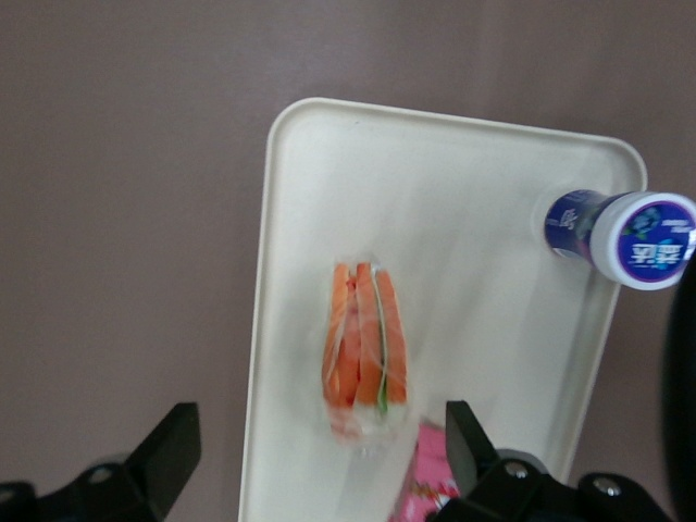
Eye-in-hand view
**How far from the tips of my gripper is the sandwich at (x=364, y=353)?
A) 2 inches
B) 3 inches
C) 1 inch**
B

**How far from the tips of my gripper is the blue-capped cup at (x=631, y=238)?
A) 4 inches
B) 7 inches**
B

**How far from the tips of my gripper is the tray at (x=456, y=197)?
A) 4 inches
B) 16 inches
C) 2 inches
D) 8 inches**
D

